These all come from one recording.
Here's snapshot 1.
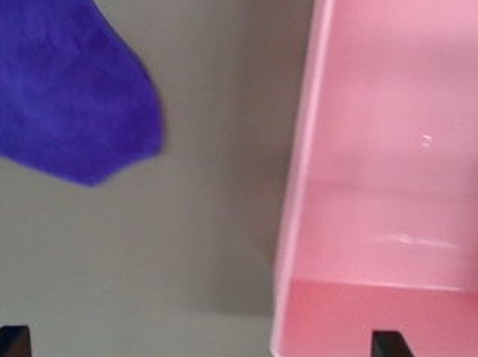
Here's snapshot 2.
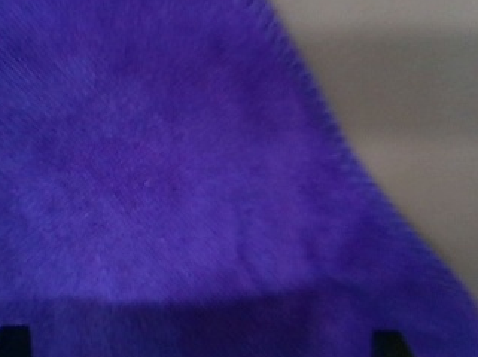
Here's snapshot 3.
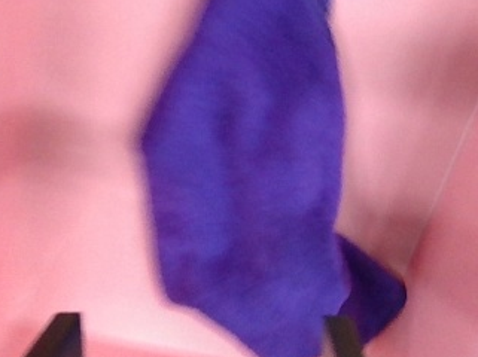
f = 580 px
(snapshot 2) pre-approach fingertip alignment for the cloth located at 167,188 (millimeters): left by 11 / up by 43
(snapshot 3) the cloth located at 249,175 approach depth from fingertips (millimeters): 120
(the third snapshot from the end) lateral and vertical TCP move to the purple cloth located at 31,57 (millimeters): left by 154 / up by 84
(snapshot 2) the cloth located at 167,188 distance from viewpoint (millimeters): 167
